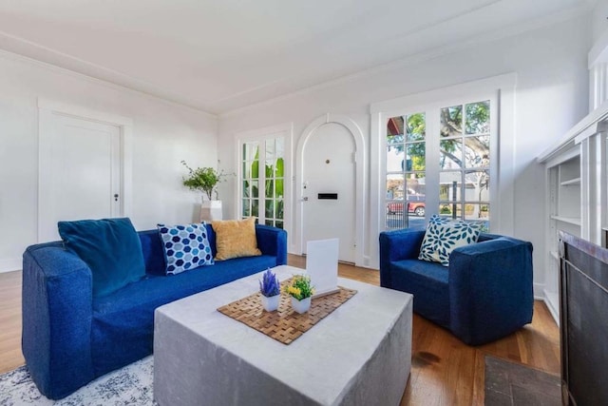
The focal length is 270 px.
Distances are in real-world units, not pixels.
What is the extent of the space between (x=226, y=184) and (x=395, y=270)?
3914 millimetres

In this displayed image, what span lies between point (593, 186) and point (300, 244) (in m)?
3.24

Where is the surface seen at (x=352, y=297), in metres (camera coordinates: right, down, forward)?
(0.25, 0.47, 1.35)

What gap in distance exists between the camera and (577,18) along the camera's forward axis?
231 centimetres

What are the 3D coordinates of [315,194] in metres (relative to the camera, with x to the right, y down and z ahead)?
(0.18, -0.13, 4.02)

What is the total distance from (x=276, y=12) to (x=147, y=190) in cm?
340

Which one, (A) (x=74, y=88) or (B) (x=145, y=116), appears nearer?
(A) (x=74, y=88)

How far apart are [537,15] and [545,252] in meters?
2.14

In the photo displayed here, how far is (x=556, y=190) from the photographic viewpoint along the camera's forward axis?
233 centimetres

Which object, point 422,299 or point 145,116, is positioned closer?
point 422,299

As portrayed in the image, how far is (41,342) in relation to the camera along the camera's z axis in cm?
122

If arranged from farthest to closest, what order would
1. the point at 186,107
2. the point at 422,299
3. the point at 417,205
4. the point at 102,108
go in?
the point at 186,107
the point at 102,108
the point at 417,205
the point at 422,299

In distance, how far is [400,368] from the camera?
122 cm

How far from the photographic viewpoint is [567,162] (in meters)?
2.16

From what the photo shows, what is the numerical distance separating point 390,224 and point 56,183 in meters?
4.35

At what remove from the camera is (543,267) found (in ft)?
8.11

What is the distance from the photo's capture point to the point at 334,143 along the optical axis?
3.81m

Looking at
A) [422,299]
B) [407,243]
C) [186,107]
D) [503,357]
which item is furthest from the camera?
[186,107]

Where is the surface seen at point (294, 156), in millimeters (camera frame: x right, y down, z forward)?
(-142, -734, 4223)

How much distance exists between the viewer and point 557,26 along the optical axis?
2.39 metres

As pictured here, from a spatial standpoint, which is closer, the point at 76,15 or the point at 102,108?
the point at 76,15

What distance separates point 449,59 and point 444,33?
0.34 m

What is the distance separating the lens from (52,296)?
117cm
